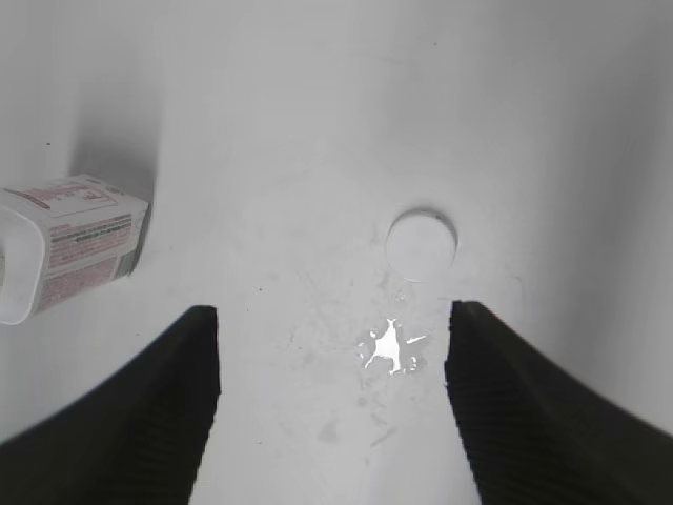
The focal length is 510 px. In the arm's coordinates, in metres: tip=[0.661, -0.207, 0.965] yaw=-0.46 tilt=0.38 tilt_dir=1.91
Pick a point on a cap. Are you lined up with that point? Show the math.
Cap: pixel (422, 247)
Where the gripper would land: (415, 227)
Error right in the image ≈ 0.004 m
Error up in the image ≈ -0.012 m
Image right, in the arm's axes = (cos(yaw), sin(yaw)) = (cos(-0.46), sin(-0.46)) = (0.896, -0.444)
Image up, in the arm's axes = (-sin(yaw), cos(yaw)) = (0.444, 0.896)
Move = error right × image right + error up × image up = 0.004 × (0.896, -0.444) + (-0.012) × (0.444, 0.896) = (-0.002, -0.013) m
Target = tip + move = (0.661, -0.207) + (-0.002, -0.013) = (0.659, -0.220) m
Length of the move = √((-0.002)² + (-0.013)²) = 0.013 m
Lined up (within 0.02 m)? 0.013 < 0.02, so yes
